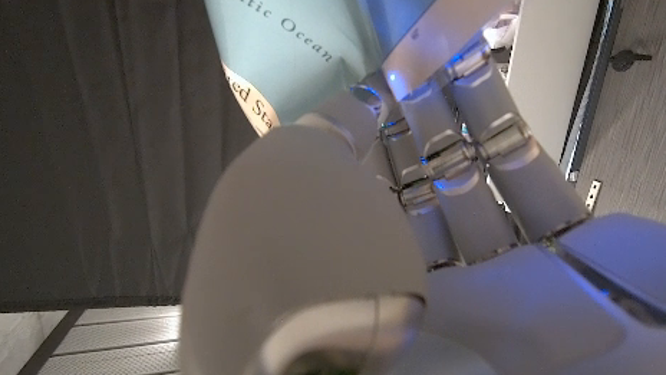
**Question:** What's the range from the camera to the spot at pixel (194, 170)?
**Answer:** Measured from the camera, the spot at pixel (194, 170) is 78.7 centimeters away.

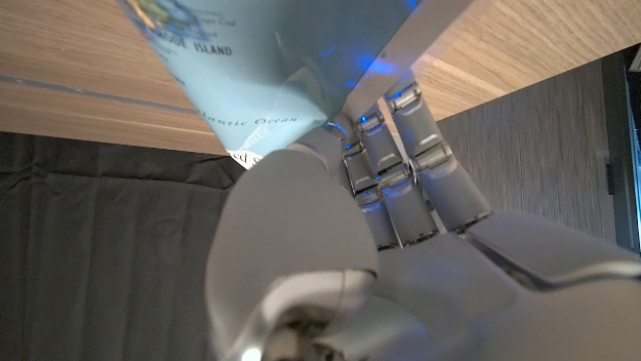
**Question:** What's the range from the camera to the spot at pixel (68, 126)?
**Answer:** Measured from the camera, the spot at pixel (68, 126) is 41.4 centimeters away.

